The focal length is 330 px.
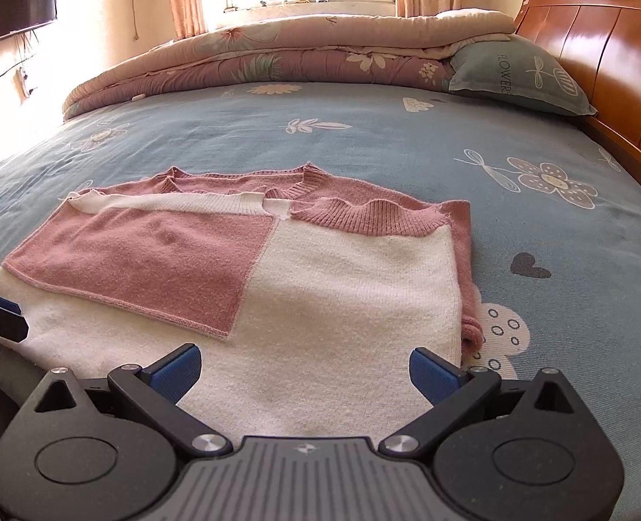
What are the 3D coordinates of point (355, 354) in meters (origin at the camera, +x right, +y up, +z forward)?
(0.020, -0.052, 0.177)

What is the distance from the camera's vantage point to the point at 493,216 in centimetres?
30.5

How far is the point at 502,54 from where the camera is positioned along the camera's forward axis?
64.4 cm

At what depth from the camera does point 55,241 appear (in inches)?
10.90

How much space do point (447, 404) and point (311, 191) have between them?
0.285 meters

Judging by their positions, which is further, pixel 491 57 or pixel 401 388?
pixel 491 57

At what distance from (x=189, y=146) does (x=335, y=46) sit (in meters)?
0.642

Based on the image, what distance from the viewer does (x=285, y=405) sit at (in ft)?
0.523

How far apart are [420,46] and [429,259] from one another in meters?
0.887

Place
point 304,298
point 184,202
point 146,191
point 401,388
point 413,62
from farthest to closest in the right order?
point 413,62 → point 146,191 → point 184,202 → point 304,298 → point 401,388

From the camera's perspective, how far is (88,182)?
41.9 cm

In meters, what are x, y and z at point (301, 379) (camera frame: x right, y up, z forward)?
(-0.010, -0.065, 0.170)

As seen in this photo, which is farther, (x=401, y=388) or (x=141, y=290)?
(x=141, y=290)

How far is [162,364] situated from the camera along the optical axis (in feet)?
0.318

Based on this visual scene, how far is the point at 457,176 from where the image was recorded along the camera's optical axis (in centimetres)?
37.4

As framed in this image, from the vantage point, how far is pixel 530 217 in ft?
1.001

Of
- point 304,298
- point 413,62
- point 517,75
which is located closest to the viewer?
point 304,298

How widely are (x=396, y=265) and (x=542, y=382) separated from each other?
166 mm

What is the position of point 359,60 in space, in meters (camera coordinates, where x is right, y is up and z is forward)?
(0.120, 0.597, 0.837)

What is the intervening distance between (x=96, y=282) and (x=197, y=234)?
96mm

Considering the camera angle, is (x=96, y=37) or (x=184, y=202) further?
(x=96, y=37)

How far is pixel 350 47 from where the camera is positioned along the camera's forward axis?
0.844 meters

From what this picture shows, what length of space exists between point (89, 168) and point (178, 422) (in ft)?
1.958
